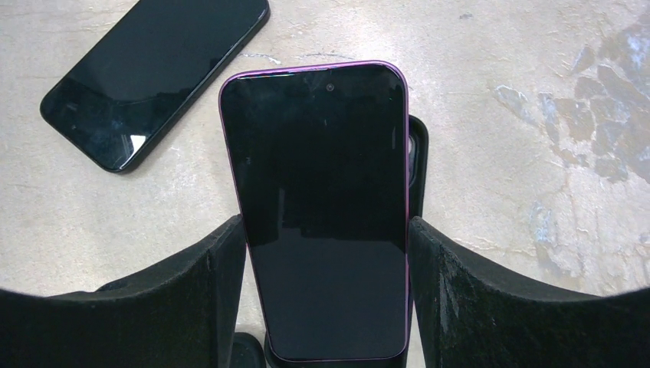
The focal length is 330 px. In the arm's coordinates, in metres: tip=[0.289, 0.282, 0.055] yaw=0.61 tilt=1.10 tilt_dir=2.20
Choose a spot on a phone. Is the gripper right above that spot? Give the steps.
Phone: pixel (127, 91)
Spot straight below the gripper: (327, 223)
Offset right in the picture ~ -0.125 m
Offset up in the picture ~ 0.085 m
Picture right, in the arm's axes = (cos(yaw), sin(yaw)) = (cos(0.61), sin(0.61)) = (0.820, 0.573)
Picture up, in the arm's axes = (-sin(yaw), cos(yaw)) = (-0.573, 0.820)
Move = offset right * picture right + offset up * picture up = -0.125 * (0.820, 0.573) + 0.085 * (-0.573, 0.820) = (-0.151, -0.002) m
New position = tip + move = (0.289, 0.282) + (-0.151, -0.002) = (0.138, 0.280) m
Length of the move = sqrt((-0.151)**2 + (-0.002)**2) = 0.151 m
Lined up (within 0.02 m)? 0.151 >= 0.02, so no
